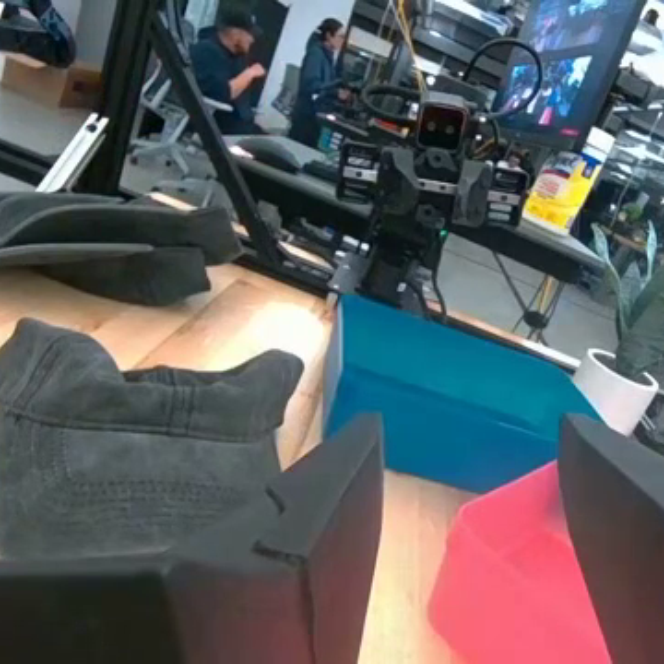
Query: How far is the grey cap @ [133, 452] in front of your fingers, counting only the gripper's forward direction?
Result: Approximately 6.7in.
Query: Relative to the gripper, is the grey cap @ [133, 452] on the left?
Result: yes
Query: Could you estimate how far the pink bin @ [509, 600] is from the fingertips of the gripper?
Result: I estimate 8.9in.
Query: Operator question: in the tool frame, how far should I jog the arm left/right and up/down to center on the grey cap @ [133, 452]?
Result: It's 6.2in left and 4.3in down in the gripper's frame.
